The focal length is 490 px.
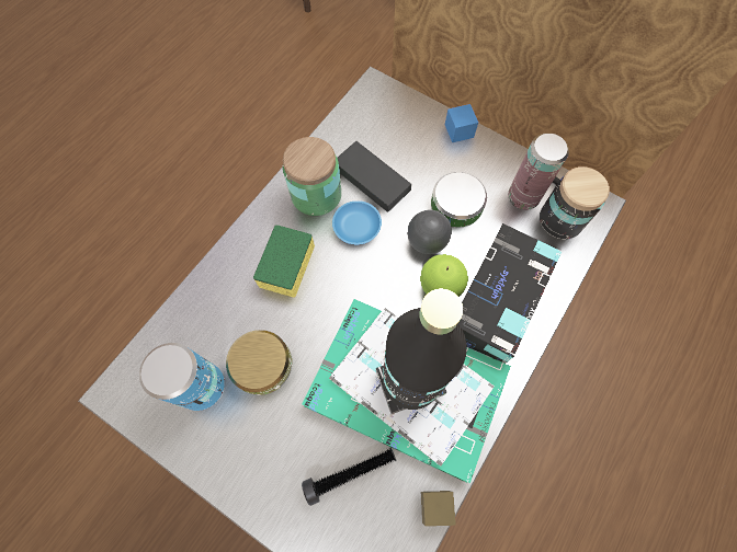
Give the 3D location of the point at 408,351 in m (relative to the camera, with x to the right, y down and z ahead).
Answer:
(0.035, 0.065, 0.423)

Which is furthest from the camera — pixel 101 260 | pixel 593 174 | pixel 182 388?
pixel 101 260

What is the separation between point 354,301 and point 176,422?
0.953 feet

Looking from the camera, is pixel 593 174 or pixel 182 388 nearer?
pixel 182 388

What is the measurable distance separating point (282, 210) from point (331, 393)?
305mm

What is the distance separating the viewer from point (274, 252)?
0.719m

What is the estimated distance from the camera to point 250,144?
1.786 m

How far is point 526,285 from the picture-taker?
671 millimetres

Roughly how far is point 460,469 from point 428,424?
68 mm

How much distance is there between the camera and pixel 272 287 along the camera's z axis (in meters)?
0.718

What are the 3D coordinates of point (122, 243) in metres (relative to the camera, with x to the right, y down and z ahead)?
(-0.809, -0.106, 1.645)

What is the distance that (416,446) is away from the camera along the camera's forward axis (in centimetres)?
62.5

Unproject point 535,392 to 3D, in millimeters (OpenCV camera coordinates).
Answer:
(499, 348, 1450)

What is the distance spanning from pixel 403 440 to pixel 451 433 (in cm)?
6.3

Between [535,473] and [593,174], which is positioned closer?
[593,174]

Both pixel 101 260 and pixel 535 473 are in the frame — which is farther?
pixel 101 260

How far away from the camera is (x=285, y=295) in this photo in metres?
0.734

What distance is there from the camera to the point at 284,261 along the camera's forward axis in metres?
0.714

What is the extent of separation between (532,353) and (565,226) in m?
0.196

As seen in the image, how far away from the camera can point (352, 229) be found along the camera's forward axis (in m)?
0.771

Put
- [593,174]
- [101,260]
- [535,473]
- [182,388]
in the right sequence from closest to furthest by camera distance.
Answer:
[182,388]
[593,174]
[535,473]
[101,260]

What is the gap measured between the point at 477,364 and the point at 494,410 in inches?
2.51

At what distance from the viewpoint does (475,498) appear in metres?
1.347
